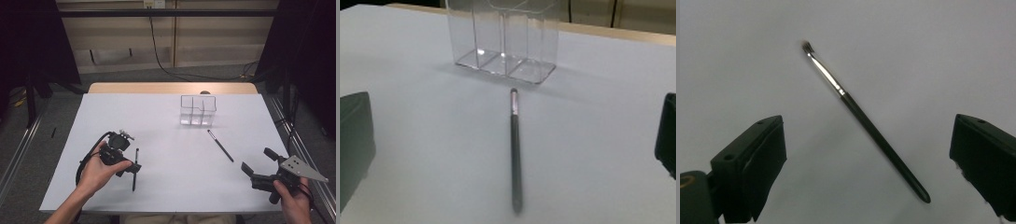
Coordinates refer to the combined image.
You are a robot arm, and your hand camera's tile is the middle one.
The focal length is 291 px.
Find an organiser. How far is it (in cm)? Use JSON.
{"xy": [503, 31], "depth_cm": 32.1}
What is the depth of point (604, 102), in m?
0.294
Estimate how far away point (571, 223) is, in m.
0.183
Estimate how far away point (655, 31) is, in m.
1.406
